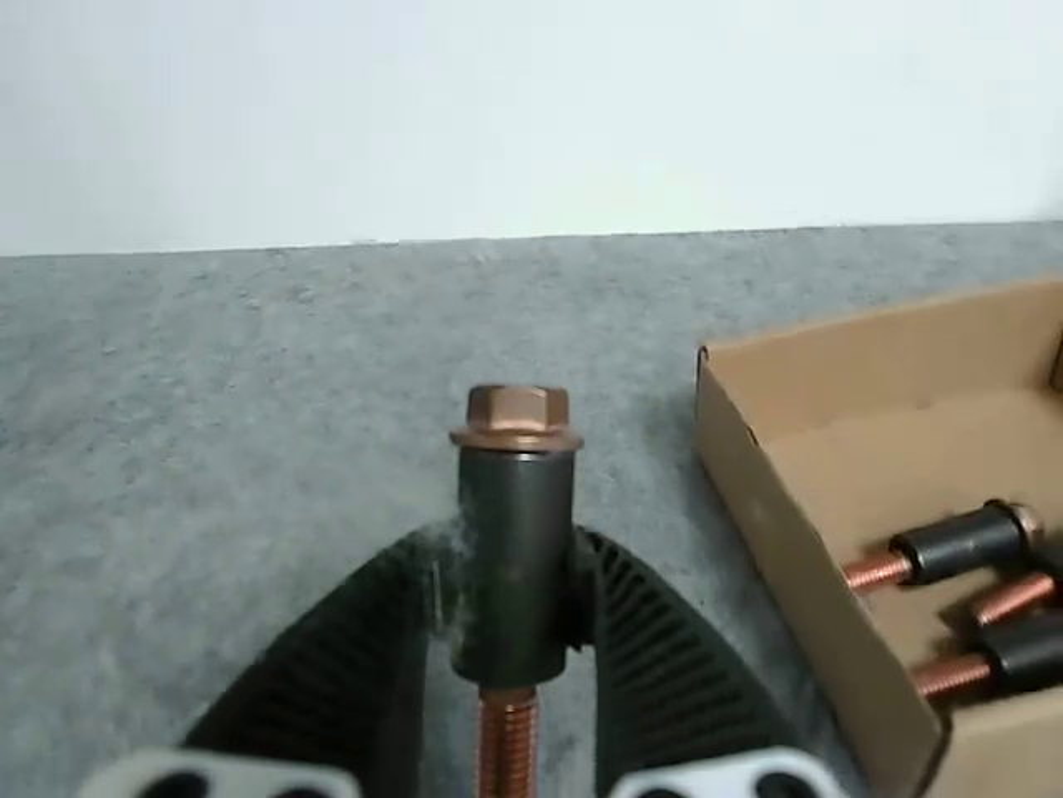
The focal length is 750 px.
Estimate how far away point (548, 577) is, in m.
0.114
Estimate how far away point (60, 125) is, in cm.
45.5
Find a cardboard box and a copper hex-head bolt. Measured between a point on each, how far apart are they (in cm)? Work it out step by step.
Cardboard box: at (847, 433), depth ≈ 28.6 cm
Copper hex-head bolt: at (994, 532), depth ≈ 22.5 cm
Gap across the image ≈ 3.3 cm
Depth gap = 28.6 - 22.5 = 6.1 cm
Straight-line distance = sqrt(gap across the image^2 + depth gap^2) = sqrt(3.3^2 + 6.1^2) = 6.9 cm
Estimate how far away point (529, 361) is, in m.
0.354
